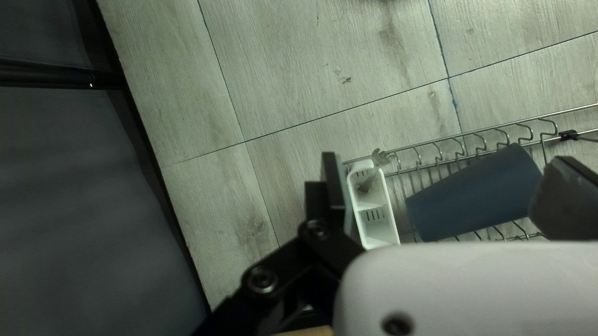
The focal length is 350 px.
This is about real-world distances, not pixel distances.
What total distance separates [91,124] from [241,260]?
322 mm

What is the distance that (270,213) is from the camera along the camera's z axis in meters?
0.556

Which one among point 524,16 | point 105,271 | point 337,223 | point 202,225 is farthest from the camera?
point 202,225

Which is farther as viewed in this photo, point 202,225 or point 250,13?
point 202,225

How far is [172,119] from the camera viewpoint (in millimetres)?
559

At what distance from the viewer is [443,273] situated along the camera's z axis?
74 mm

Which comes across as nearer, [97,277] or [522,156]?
[522,156]

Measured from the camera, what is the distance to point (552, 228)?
138 mm

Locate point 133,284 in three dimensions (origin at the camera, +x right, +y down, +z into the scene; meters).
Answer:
(-0.244, 0.172, 0.511)

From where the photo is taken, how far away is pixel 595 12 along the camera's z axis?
0.428 m

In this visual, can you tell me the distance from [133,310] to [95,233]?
123 mm

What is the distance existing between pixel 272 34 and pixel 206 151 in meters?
0.208

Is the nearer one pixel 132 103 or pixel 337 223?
pixel 337 223

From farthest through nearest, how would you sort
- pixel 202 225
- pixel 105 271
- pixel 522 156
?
pixel 202 225, pixel 105 271, pixel 522 156

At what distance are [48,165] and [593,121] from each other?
28.29 inches

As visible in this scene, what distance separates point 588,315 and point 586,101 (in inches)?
19.94

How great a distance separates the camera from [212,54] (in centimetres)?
52.9

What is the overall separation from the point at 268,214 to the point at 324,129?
0.164m

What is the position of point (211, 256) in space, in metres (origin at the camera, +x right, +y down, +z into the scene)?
(-0.149, 0.152, 0.591)

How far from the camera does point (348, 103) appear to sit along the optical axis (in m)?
0.504

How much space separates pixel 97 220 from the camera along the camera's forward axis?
49.6cm

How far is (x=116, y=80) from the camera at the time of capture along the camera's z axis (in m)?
0.567

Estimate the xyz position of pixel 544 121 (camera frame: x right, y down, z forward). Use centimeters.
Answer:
(32.5, -6.1, 45.9)
